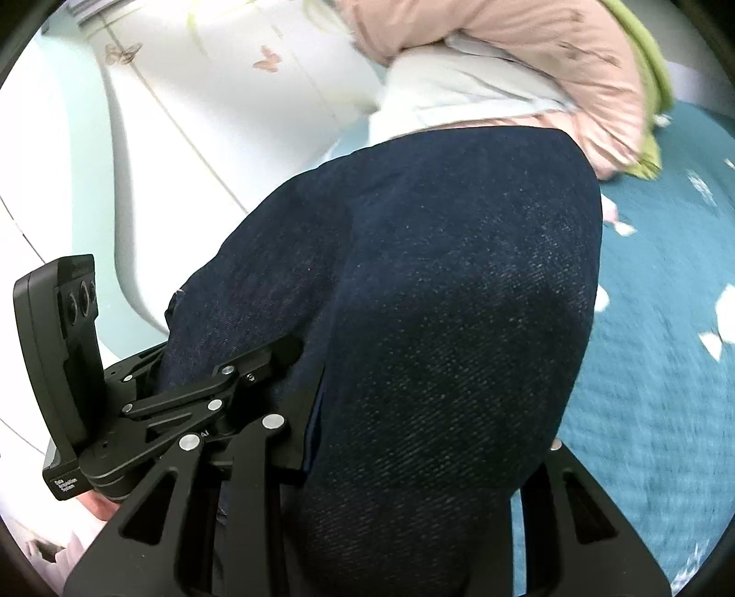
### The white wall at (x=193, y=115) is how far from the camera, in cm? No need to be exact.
43

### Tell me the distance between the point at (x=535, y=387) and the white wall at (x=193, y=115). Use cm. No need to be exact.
70

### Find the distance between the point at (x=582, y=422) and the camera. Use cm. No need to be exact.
19

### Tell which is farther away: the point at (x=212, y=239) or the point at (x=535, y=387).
point at (x=212, y=239)

